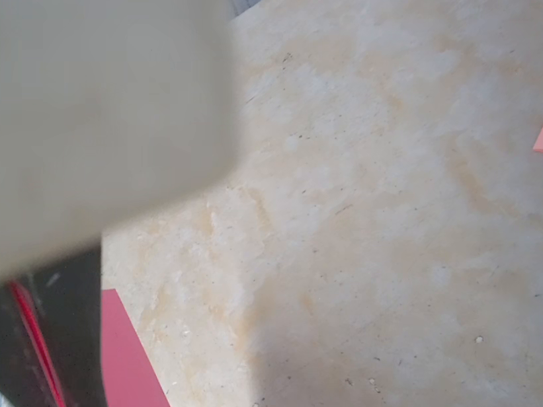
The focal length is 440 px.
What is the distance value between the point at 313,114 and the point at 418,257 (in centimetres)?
16.0

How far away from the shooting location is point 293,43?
1.685 feet

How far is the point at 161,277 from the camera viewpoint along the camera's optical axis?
409 mm

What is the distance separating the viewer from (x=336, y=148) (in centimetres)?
42.6

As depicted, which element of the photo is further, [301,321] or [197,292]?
[197,292]

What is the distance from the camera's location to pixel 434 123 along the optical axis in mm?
410

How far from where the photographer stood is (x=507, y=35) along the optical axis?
433mm

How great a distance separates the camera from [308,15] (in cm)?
52.7

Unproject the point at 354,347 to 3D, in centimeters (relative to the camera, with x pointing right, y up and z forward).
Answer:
(5.4, -9.4, 33.1)

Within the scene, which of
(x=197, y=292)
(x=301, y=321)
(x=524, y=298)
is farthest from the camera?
(x=197, y=292)

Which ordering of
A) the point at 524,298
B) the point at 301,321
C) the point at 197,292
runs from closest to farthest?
the point at 524,298
the point at 301,321
the point at 197,292

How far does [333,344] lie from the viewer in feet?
1.10

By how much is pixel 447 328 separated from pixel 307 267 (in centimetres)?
9.8

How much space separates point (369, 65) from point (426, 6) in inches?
2.42

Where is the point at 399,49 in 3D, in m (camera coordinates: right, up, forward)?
(0.096, 0.115, 0.462)

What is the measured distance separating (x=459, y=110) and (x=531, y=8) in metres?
0.09

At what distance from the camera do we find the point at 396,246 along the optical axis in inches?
14.33

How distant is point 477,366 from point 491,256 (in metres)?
0.07

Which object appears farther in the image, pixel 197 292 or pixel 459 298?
pixel 197 292

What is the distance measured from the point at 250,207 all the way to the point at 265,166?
0.04 metres

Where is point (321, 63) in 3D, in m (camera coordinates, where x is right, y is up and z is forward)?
(0.037, 0.118, 0.485)

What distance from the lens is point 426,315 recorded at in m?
0.33
